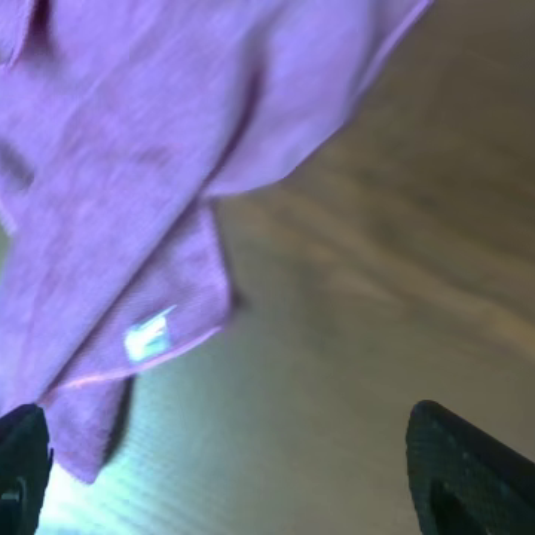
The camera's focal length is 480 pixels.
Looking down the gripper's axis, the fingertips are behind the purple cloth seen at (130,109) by 18.7 cm.
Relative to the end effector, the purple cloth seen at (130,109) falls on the left.
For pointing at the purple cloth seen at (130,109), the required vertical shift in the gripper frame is up.
